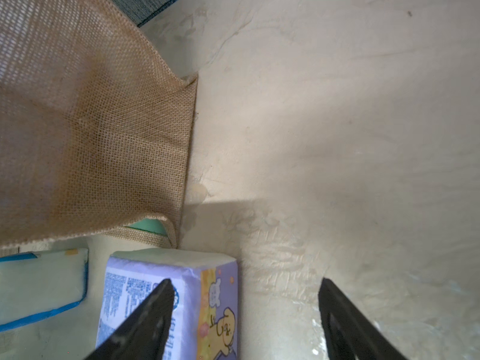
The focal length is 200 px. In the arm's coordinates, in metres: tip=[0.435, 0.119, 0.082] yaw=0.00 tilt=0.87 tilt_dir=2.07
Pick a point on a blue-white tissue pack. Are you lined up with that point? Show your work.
Blue-white tissue pack: pixel (36, 284)
Spot straight below the gripper: (290, 274)
Error right in the image ≈ -0.280 m
Error up in the image ≈ -0.024 m
Image right, in the arm's axes = (cos(yaw), sin(yaw)) = (cos(0.00), sin(0.00)) = (1.000, 0.000)
Image up, in the arm's axes = (-sin(yaw), cos(yaw)) = (0.000, 1.000)
Move = error right × image right + error up × image up = -0.280 × (1.000, 0.000) + (-0.024) × (0.000, 1.000) = (-0.280, -0.024) m
Goal = tip + move = (0.435, 0.119) + (-0.280, -0.024) = (0.155, 0.095) m
Distance to move = √((-0.280)² + (-0.024)²) = 0.281 m
Lined up (within 0.02 m)? 0.281 ≥ 0.02, so no
